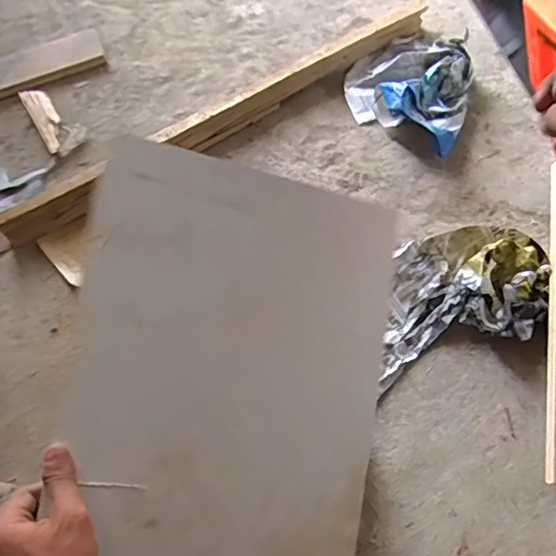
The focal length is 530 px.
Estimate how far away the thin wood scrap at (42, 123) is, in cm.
92.5
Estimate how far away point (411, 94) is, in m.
0.848
